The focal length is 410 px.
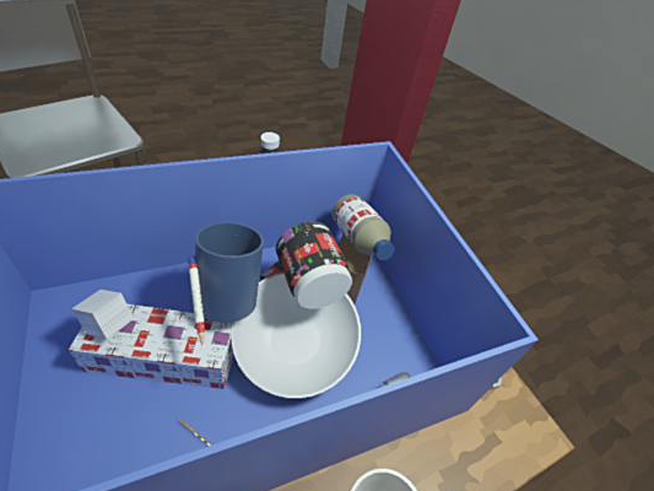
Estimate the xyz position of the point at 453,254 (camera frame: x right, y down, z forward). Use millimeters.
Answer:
(183, 13, 581)

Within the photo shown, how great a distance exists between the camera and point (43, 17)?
1479mm

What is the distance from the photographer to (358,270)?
0.675 metres

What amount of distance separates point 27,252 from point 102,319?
19.4 cm

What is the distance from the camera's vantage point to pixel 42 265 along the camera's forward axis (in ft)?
2.123

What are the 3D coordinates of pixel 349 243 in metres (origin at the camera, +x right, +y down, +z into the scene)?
(0.040, -0.004, 0.713)

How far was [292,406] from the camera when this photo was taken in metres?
0.602

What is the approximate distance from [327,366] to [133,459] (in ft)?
0.901

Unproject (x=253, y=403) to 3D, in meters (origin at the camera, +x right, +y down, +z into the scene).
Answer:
(-0.104, 0.225, 0.599)

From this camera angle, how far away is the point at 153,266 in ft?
2.394

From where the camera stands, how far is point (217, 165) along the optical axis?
0.616 metres

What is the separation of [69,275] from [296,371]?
39.6 centimetres

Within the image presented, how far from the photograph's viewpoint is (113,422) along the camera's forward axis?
563 millimetres

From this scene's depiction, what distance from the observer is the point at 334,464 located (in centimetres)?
56.0

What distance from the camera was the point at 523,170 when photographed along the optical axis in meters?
2.646

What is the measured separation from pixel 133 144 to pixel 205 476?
1.468 m

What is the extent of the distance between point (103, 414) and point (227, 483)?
9.30 inches
